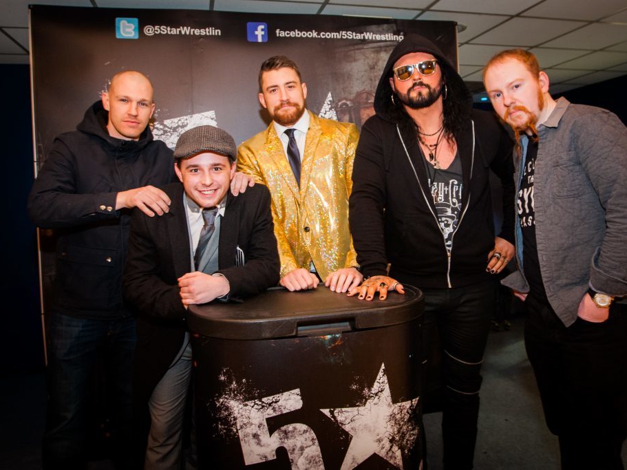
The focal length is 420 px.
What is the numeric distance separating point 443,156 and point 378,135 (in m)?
0.31

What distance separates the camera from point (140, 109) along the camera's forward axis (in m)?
2.04

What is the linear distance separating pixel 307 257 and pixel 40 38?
237cm

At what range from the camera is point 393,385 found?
108 centimetres

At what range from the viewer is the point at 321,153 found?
204cm

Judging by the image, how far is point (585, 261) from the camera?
1.46 m

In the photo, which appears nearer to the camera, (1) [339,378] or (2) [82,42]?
(1) [339,378]

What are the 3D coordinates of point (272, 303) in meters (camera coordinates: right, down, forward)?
(-0.12, 0.20, 1.23)

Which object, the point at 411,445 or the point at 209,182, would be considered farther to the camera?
the point at 209,182

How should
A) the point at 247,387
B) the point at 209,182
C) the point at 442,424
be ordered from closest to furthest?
the point at 247,387 → the point at 209,182 → the point at 442,424

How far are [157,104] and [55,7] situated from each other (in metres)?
0.88

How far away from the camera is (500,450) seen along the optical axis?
242 centimetres

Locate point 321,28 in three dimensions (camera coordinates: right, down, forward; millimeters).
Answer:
(57, -1518, 3094)

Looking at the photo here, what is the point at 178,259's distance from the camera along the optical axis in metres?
1.55

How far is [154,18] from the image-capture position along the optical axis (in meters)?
2.92

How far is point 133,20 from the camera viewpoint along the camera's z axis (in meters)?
2.90

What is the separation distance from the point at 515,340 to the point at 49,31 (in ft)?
15.8

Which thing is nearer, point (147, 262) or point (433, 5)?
point (147, 262)

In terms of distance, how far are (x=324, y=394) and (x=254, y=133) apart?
7.74 feet

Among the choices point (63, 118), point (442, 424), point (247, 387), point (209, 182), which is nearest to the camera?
point (247, 387)

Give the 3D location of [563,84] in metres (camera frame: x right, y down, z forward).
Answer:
(3.81, -2.29, 6.30)

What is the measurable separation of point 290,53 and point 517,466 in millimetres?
2993

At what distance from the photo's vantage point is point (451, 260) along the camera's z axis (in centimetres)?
176
